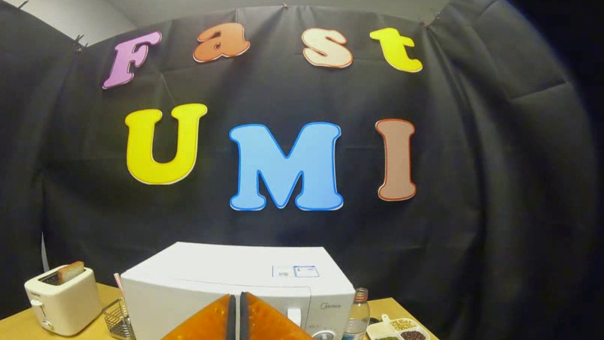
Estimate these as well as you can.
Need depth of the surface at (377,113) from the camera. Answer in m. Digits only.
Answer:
0.791
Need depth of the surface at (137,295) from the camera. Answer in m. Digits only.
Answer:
0.290
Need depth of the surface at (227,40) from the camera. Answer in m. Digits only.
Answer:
0.810
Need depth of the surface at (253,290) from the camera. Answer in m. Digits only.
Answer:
0.324
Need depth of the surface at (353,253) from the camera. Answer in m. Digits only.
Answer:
0.727
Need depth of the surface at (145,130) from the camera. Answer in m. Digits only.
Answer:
0.714
